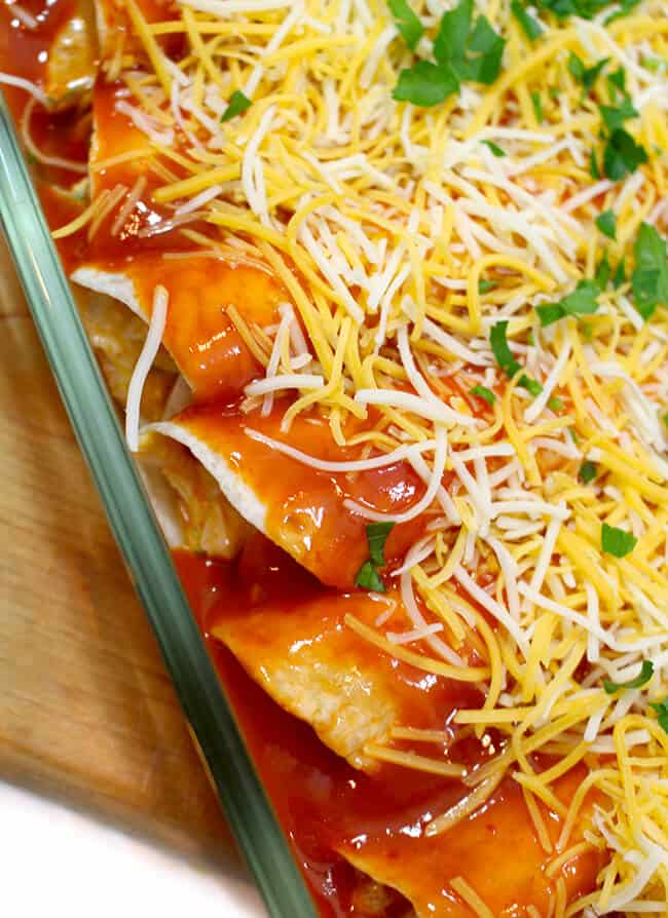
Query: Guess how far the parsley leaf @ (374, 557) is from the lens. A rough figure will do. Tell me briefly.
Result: Looks like 13 inches.
